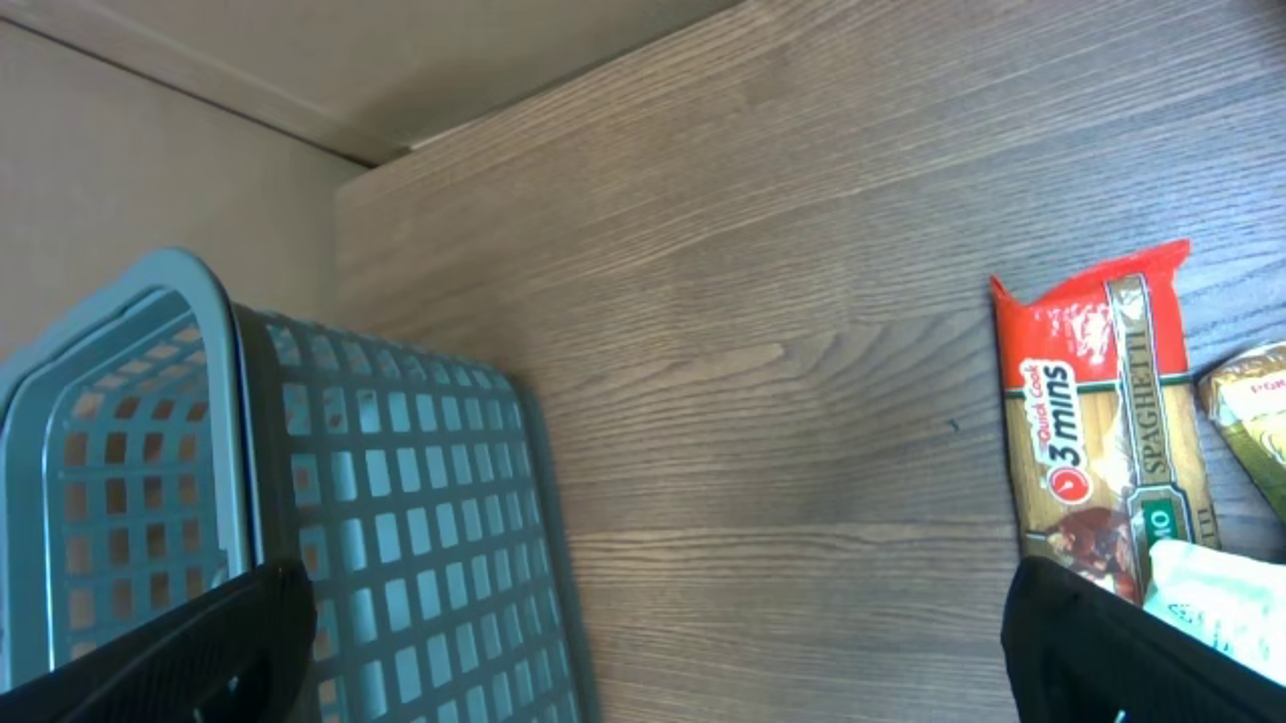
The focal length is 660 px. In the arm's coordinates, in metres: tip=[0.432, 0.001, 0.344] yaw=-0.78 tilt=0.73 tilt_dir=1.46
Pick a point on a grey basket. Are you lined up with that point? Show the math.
Grey basket: at (234, 434)
Where the gripper would land, going straight down: (918, 467)
Error right in the image ≈ -0.249 m
Error up in the image ≈ 0.018 m
Image right, in the arm's axes = (cos(yaw), sin(yaw)) = (cos(-0.78), sin(-0.78)) = (0.711, -0.703)
Image up, in the arm's axes = (-sin(yaw), cos(yaw)) = (0.703, 0.711)
Move = error right × image right + error up × image up = -0.249 × (0.711, -0.703) + 0.018 × (0.703, 0.711) = (-0.164, 0.188) m
New position = tip + move = (0.432, 0.001) + (-0.164, 0.188) = (0.268, 0.189) m
Distance to move = √((-0.164)² + 0.188²) = 0.249 m
Lined up (within 0.02 m)? 0.249 ≥ 0.02, so no
